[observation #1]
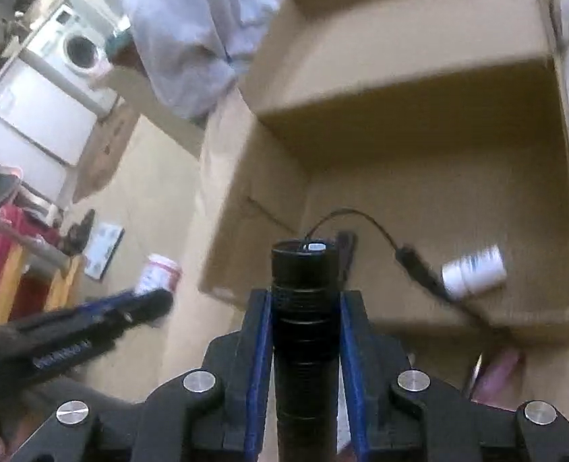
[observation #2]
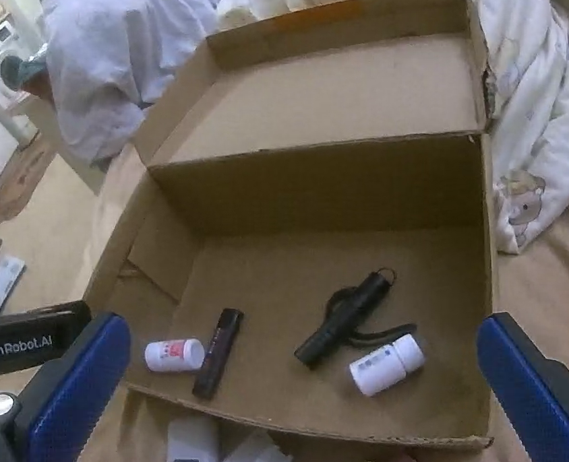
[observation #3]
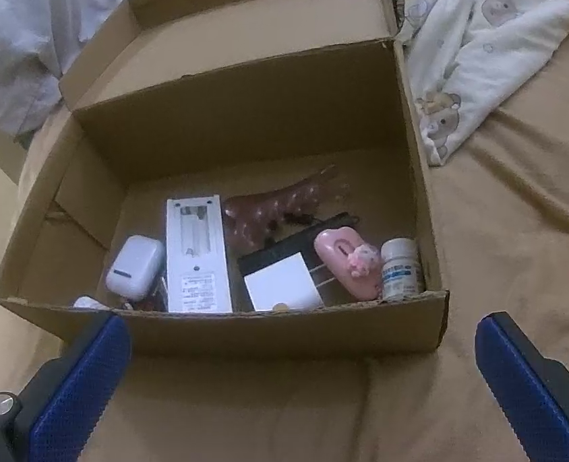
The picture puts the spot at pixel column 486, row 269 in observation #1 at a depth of 271 mm.
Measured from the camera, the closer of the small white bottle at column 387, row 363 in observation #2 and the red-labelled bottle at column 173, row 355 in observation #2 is the small white bottle.
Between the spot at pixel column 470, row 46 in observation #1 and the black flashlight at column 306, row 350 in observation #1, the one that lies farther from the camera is the spot at pixel column 470, row 46 in observation #1.
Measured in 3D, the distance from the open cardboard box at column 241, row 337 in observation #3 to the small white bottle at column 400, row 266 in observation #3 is 105 mm.
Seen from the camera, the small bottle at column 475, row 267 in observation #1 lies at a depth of 276 mm.
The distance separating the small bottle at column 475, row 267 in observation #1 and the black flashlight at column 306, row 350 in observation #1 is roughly 211 mm.
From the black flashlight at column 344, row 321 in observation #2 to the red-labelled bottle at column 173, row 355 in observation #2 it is 139 mm.
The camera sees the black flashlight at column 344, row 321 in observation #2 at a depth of 286 mm.
